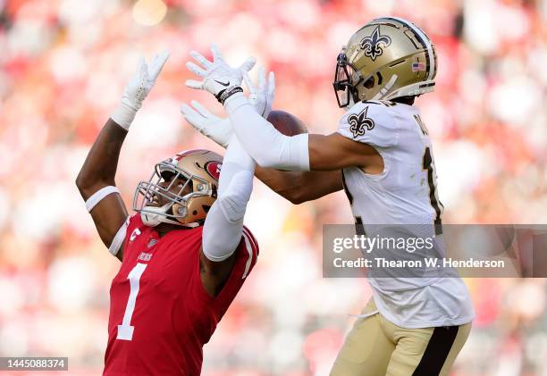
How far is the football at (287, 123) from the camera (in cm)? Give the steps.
Edge pixels: (272, 110), (304, 133)
Actual span ≈ 10.9 cm
Span in the image = √((304 − 272)² + (133 − 110)²) = 39 px
Focal length ≈ 6660 px
Depth = focal length × actual span / span in the image = 6660 × 10.9 / 39 = 1861.4 cm
